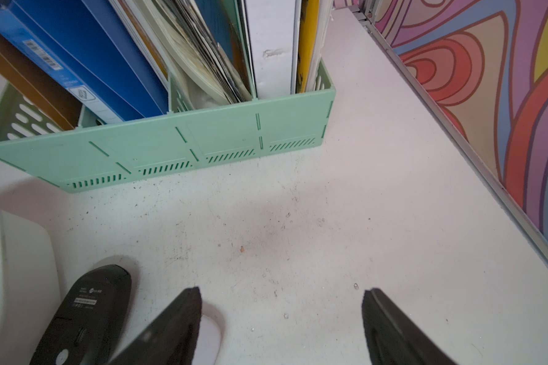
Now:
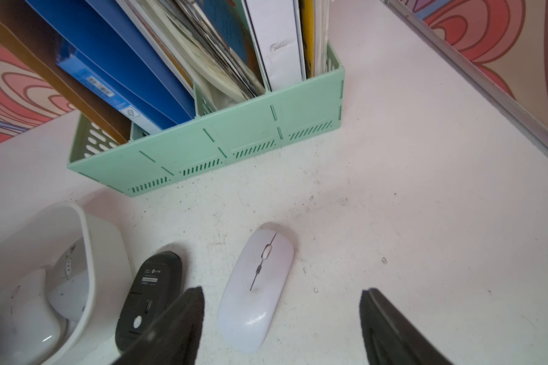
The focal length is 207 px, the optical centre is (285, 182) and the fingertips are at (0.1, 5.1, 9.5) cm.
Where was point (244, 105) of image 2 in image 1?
[227, 109]
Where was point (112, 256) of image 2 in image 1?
[34, 267]
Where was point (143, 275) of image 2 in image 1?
[76, 295]
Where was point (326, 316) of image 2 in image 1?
[295, 345]
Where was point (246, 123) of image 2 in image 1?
[227, 127]
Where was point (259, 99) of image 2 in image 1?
[244, 105]
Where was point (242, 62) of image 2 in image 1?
[229, 61]
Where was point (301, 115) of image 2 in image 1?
[286, 128]
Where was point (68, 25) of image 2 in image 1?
out of view
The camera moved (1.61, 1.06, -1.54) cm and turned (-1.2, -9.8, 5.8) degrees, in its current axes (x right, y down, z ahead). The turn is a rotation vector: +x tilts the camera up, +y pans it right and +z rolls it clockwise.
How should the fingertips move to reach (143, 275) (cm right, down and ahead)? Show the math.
In image 1: (76, 295)
Lens distortion: small
With the camera's turn undone = (76, 295) rotated by (1.2, 9.8, -5.8) degrees = (149, 291)
Parallax in y = 291 - 275 = 16 px
Pixels from centre = 291 - 182 = 109 px
Depth = (focal length * move down - pixels from centre * move ahead) / parallax = (207 * 1.06 - 109 * (-1.54)) / 16 = (219.42 - (-167.86)) / 16 = 387.28 / 16 = 24.2 cm
Right of the camera: about -16.7 cm
Down from the camera: about 10.1 cm
Offset = (right, down, depth) - fingertips = (-16.7, 10.1, 24.2) - (0.1, 5.1, 9.5) = (-16.8, 5.0, 14.7) cm
Would closing now pinch that exact spot? no
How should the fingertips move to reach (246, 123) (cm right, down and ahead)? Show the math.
In image 1: (227, 127)
Lens distortion: small
With the camera's turn undone = (227, 127) rotated by (1.2, 9.8, -5.8) degrees = (258, 129)
Parallax in x = 258 - 246 = 12 px
Pixels from centre = 258 - 285 = -27 px
Depth = (focal length * move right - pixels from centre * move ahead) / parallax = (207 * 1.61 - (-27) * (-1.54)) / 12 = (333.27 - 41.58) / 12 = 291.69 / 12 = 24.3 cm
Right of the camera: about -4.5 cm
Down from the camera: about -6.5 cm
Offset = (right, down, depth) - fingertips = (-4.5, -6.5, 24.3) - (0.1, 5.1, 9.5) = (-4.6, -11.6, 14.8) cm
Would closing now pinch that exact spot? no
